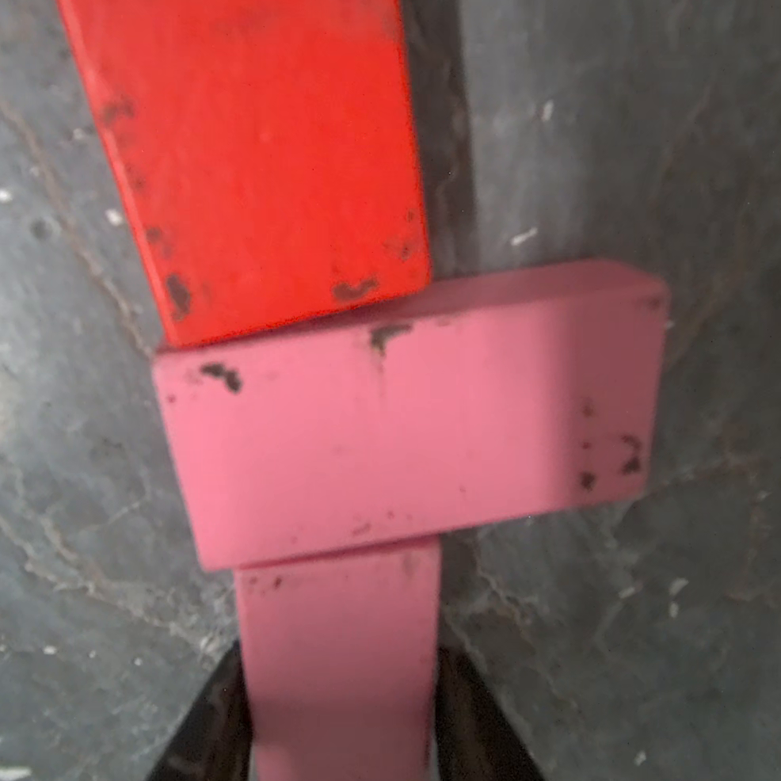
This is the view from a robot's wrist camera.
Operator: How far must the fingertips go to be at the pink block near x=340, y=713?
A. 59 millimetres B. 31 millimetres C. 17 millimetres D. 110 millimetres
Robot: C
